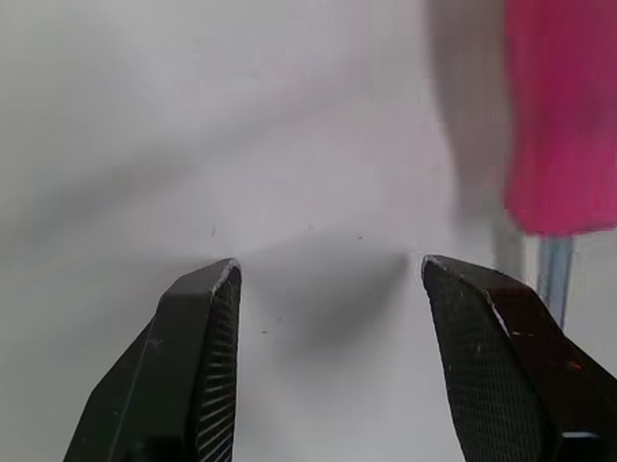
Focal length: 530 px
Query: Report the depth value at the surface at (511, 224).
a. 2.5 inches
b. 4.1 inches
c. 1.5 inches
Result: b. 4.1 inches
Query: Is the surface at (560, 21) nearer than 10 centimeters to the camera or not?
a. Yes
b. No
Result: a. Yes
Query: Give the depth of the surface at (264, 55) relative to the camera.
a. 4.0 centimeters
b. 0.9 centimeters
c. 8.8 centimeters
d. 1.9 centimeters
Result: c. 8.8 centimeters
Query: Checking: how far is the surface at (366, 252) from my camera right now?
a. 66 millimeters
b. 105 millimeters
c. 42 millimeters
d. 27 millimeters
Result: b. 105 millimeters
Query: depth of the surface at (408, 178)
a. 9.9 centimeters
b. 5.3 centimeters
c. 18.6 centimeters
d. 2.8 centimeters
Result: a. 9.9 centimeters
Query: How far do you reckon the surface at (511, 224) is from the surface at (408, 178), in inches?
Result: 0.9 inches.
